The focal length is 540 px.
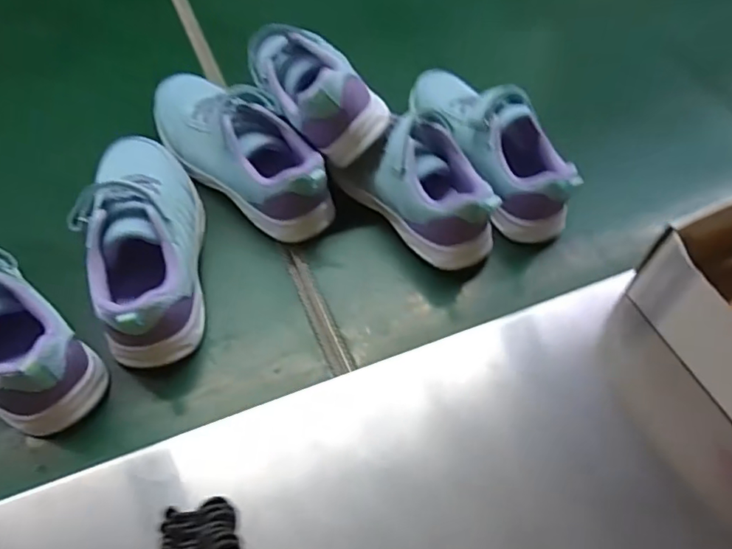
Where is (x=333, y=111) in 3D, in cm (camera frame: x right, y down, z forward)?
(-2.9, -14.3, 49.1)

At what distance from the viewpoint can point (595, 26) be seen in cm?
85.4

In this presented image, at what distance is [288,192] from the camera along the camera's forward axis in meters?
0.505

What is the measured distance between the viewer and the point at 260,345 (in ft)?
1.566

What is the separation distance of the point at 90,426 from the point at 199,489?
0.508 meters

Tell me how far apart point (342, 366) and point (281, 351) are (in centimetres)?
5.6

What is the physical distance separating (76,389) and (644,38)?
0.857 metres

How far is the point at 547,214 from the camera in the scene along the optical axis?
54.2 cm

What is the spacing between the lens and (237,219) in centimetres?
55.7

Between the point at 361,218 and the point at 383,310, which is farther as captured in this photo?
the point at 361,218

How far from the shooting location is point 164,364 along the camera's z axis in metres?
0.443

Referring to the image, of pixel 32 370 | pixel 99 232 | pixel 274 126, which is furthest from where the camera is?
pixel 274 126

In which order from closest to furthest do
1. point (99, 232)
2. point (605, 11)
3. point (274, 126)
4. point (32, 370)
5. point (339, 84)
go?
point (32, 370) < point (99, 232) < point (339, 84) < point (274, 126) < point (605, 11)

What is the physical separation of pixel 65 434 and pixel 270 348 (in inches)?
6.80

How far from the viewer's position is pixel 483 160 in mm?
547

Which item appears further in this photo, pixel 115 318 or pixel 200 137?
pixel 200 137

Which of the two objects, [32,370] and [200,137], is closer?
[32,370]

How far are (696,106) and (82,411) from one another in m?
0.801

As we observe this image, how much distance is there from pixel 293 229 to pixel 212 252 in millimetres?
82

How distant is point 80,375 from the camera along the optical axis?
0.419 meters

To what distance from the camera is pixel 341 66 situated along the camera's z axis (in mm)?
518

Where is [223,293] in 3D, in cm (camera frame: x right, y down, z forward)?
(-13.4, 1.9, 50.9)

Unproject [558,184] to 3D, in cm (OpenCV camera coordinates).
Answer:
(17.9, -8.3, 50.8)
